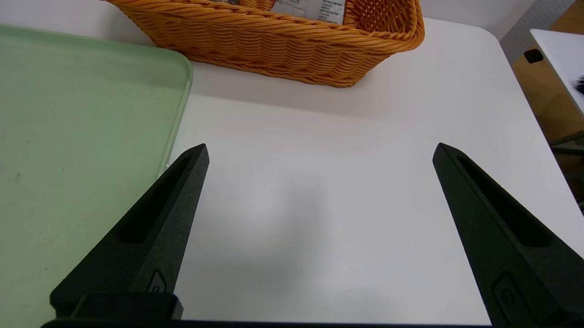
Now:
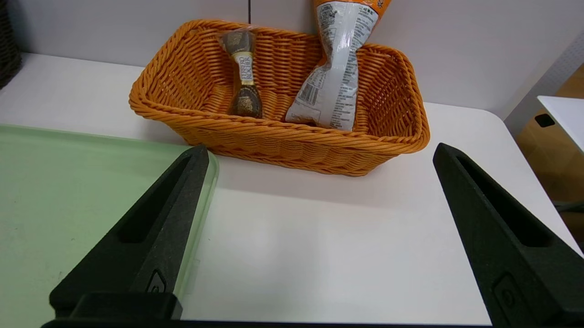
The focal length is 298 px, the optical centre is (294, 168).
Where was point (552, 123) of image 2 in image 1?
[540, 59]
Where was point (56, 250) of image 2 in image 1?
[10, 153]
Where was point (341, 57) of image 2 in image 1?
out of view
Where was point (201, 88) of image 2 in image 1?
out of view
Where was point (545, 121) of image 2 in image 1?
[534, 57]
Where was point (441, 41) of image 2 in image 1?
out of view
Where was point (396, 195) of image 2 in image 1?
[383, 108]
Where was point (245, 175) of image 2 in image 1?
[222, 82]
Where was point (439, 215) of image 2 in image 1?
[426, 128]
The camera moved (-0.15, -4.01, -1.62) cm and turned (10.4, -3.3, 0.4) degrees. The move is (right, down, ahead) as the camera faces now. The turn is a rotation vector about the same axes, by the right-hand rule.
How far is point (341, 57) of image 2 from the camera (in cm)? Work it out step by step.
In image 1: out of view, so can't triangulate
Estimated depth ≈ 31.7 cm
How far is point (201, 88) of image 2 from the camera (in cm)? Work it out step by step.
In image 1: out of view, so can't triangulate
Estimated depth ≈ 40.1 cm
